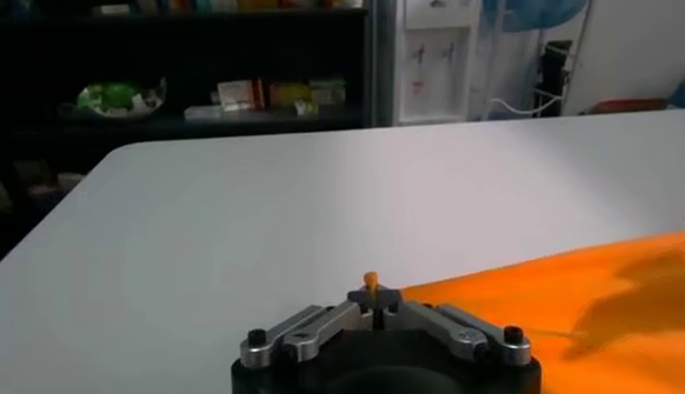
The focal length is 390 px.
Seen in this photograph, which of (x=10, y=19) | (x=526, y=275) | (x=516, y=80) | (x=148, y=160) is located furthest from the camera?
(x=516, y=80)

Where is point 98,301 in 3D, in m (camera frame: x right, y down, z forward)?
(-0.164, 0.070, 0.261)

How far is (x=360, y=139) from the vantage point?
47.2 cm

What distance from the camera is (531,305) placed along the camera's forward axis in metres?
0.255

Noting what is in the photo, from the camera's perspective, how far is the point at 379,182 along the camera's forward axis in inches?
15.09

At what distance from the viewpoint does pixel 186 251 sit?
0.304 m

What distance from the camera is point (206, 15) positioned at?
4.494 feet

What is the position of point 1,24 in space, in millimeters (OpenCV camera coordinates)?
(-1124, -570, 1312)

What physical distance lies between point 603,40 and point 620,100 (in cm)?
36.1

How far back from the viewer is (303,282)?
269 millimetres

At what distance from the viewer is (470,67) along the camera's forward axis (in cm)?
139.9

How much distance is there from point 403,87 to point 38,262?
4.233ft

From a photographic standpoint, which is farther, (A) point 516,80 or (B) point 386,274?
(A) point 516,80

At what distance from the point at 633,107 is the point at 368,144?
2095 mm

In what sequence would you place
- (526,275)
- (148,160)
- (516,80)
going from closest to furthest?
1. (526,275)
2. (148,160)
3. (516,80)

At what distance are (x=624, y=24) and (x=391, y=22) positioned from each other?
1240 mm

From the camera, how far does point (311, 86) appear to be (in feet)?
5.382

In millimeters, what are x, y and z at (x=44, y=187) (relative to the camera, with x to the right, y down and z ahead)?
(-1293, -41, 1701)

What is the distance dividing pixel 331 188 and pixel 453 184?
119mm

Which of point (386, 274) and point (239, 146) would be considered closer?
point (386, 274)

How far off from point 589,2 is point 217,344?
5.436 ft

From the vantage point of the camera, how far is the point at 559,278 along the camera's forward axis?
259mm
